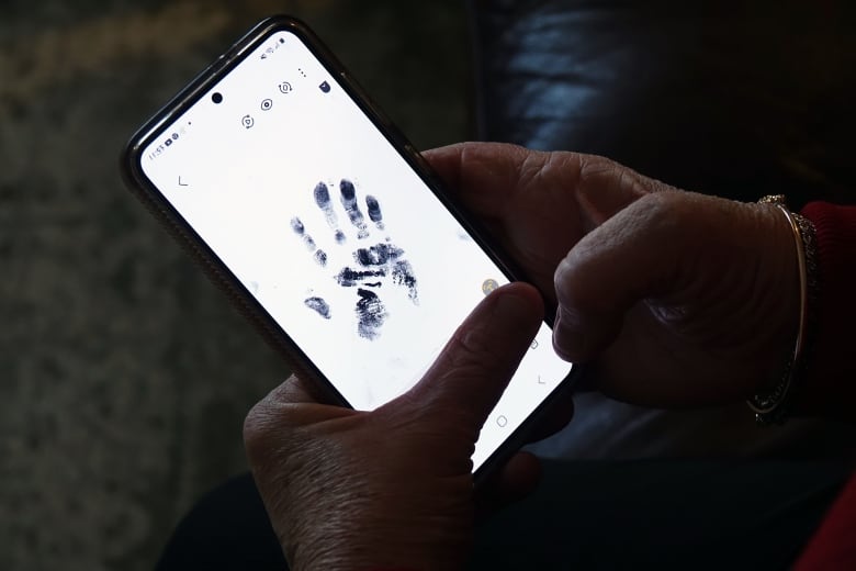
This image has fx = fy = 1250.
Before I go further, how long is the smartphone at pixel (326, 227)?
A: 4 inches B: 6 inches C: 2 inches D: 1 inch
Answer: B: 6 inches
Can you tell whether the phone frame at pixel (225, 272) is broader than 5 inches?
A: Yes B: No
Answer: B: No
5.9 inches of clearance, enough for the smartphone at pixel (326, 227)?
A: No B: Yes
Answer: B: Yes
